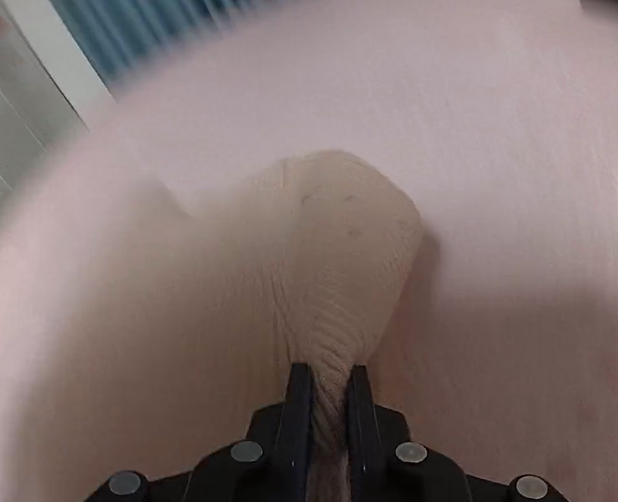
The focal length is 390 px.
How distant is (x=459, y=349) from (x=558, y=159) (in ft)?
0.46

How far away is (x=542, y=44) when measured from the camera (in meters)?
0.30

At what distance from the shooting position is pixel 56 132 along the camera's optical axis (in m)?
2.05

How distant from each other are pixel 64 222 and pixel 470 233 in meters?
0.52

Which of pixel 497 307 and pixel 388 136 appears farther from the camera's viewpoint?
pixel 388 136

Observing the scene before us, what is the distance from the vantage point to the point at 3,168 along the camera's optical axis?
5.237 ft

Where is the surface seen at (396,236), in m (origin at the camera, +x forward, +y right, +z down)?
(0.166, 0.037, -0.006)

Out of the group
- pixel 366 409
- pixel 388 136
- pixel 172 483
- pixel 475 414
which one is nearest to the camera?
pixel 172 483

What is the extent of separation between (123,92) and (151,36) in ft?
3.88

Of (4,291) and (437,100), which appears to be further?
(4,291)

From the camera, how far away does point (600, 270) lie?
141mm

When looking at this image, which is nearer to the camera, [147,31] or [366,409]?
[366,409]

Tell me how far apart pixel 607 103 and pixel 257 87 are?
0.41m

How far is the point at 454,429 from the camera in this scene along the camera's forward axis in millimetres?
127

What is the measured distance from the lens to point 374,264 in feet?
0.50

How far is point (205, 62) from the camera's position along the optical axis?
2.514 feet

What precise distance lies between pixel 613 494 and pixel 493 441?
0.05m

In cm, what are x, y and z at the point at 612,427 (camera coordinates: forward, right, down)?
(9.8, 10.8, 6.2)

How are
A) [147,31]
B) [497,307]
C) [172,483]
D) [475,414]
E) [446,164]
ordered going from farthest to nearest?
[147,31], [446,164], [497,307], [475,414], [172,483]

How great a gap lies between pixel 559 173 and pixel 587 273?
0.241 ft

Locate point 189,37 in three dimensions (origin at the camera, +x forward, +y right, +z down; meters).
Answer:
(1.302, -0.468, -0.823)

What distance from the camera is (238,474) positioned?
2.67 inches

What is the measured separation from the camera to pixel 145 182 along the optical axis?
0.41 meters
